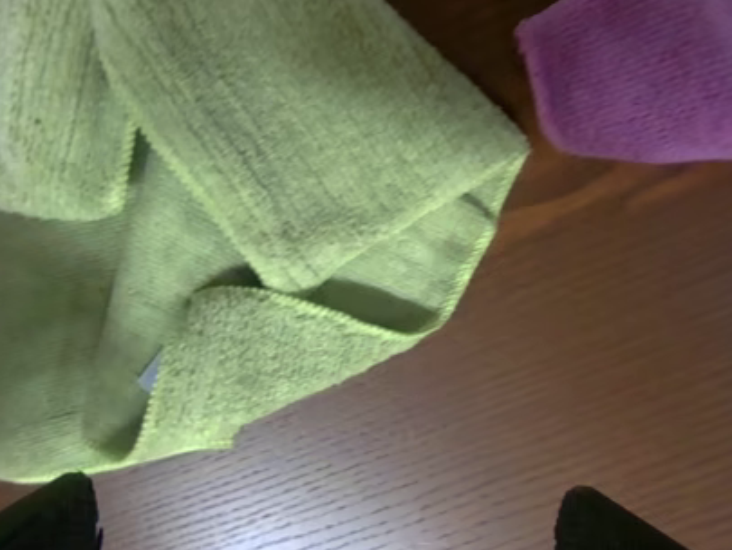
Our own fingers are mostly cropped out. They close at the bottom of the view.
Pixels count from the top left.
the small white tag at (147, 377) left-right relation to gripper: Left
gripper-frame offset to the purple cloth at (685, 73): 9.8 cm right / 6.5 cm up / 10.1 cm forward
the small white tag at (147, 377) depth estimate: 22.0 cm
